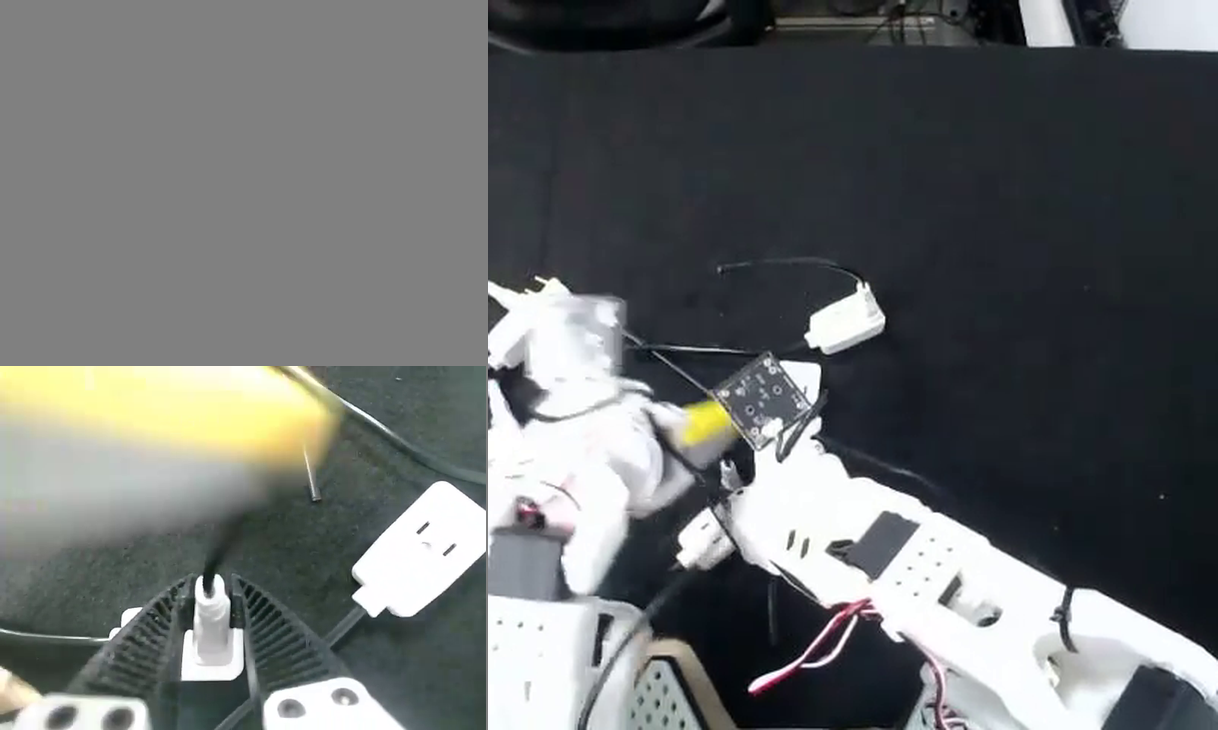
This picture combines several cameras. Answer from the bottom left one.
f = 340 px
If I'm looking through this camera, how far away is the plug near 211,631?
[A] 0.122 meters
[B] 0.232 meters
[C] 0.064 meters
A
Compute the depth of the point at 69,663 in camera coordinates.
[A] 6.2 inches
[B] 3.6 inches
A
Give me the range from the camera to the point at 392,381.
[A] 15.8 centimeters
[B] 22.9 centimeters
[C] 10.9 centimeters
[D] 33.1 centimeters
A
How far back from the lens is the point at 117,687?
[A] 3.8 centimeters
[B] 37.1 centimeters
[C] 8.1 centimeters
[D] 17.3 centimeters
C
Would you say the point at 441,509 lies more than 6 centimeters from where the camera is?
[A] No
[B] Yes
B
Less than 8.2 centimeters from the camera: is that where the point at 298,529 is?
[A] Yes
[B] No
B
